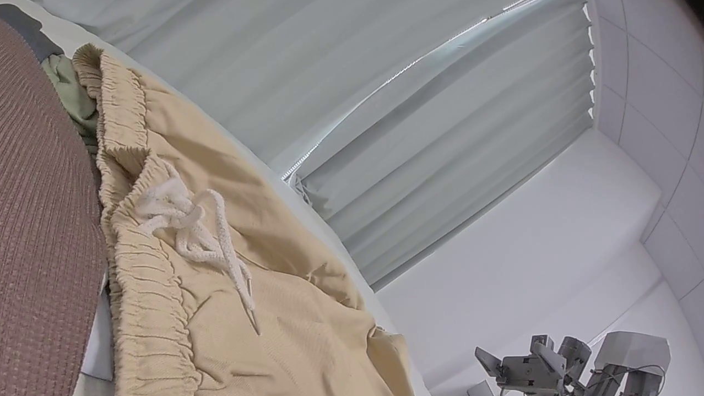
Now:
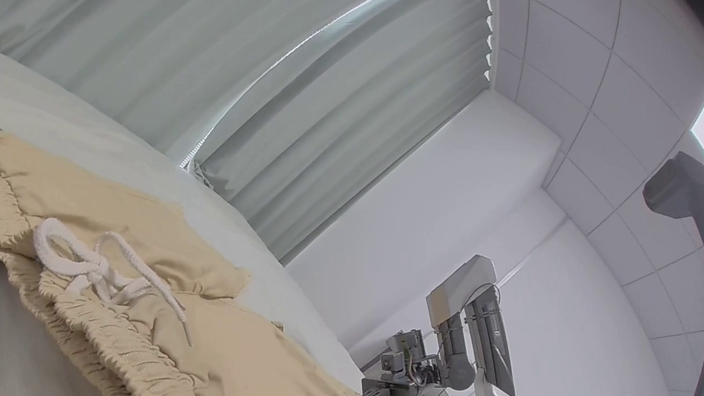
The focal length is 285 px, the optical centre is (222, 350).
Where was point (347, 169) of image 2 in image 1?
[451, 200]
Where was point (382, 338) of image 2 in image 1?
[464, 386]
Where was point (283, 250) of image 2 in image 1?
[376, 276]
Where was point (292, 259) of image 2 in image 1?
[383, 286]
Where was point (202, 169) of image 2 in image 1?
[303, 184]
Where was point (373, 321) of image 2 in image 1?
[457, 366]
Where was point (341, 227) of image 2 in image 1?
[437, 260]
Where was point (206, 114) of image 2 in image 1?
[313, 127]
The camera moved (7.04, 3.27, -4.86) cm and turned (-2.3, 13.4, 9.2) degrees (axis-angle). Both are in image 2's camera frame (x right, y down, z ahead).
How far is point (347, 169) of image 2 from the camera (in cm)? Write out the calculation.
Same point in image 1: (451, 200)
Lens distortion: too large to triangulate
Depth ≈ 172.7 cm
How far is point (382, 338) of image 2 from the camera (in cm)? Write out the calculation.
Same point in image 1: (464, 386)
Lens distortion: too large to triangulate
Depth ≈ 224.6 cm
